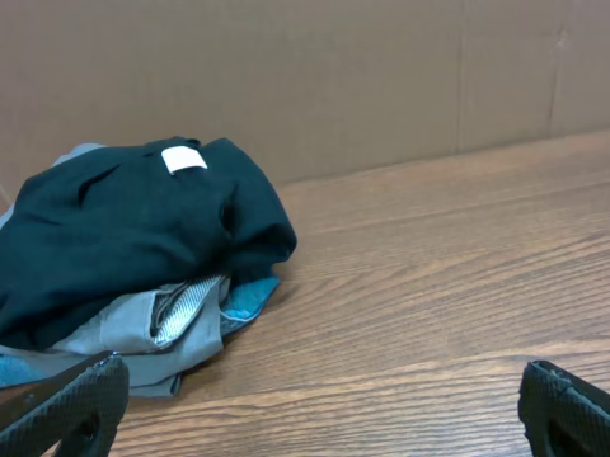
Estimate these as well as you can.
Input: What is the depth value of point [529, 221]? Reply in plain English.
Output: 42.5 centimeters, roughly.
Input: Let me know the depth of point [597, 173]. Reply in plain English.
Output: Roughly 48.8 centimeters.
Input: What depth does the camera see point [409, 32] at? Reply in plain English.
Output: The depth is 52.4 centimeters.
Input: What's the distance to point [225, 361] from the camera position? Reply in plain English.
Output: Maybe 33.2 centimeters.
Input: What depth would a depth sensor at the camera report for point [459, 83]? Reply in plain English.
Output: Point [459, 83] sits about 56.2 centimeters away.
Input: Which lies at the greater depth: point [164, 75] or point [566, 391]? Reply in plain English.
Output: Point [164, 75] is the farther one.
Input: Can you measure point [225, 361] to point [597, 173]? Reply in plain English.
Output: They're about 48.5 centimeters apart.
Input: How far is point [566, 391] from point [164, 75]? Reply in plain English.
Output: Close to 55.9 centimeters.
